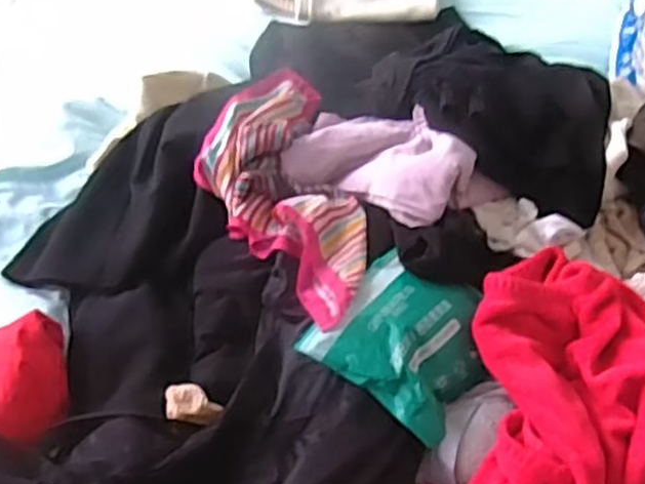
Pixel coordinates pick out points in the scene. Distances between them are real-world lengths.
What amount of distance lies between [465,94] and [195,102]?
0.362m

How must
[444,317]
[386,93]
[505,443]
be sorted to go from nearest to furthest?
[505,443] → [444,317] → [386,93]

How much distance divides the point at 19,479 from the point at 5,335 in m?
0.162

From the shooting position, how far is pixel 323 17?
129.2 centimetres

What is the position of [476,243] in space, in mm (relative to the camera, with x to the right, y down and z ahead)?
(194, 2, 944)

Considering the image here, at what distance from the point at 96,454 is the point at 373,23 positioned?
2.776 feet

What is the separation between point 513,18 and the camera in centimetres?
131.8

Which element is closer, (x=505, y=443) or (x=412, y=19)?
(x=505, y=443)

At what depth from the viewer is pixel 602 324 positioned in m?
0.848

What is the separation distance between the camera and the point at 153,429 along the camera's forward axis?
0.802m

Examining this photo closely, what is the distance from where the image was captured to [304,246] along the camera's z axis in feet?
2.927

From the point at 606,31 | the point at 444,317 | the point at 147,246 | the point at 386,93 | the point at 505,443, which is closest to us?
the point at 505,443

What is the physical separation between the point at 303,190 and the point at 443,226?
0.193 metres

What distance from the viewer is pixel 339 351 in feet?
2.630

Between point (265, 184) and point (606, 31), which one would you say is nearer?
point (265, 184)

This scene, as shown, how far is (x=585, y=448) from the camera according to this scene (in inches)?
28.60

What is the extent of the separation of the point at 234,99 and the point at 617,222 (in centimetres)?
55.6

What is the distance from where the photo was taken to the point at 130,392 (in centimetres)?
84.5

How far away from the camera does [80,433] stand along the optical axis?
83.3cm

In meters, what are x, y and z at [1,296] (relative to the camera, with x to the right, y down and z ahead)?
(-0.384, 0.068, 0.958)

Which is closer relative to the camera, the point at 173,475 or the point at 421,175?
the point at 173,475

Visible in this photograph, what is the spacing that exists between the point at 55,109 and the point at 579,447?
84.9 centimetres

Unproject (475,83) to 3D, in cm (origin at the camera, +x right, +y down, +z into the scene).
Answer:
(20.2, -20.7, 99.7)
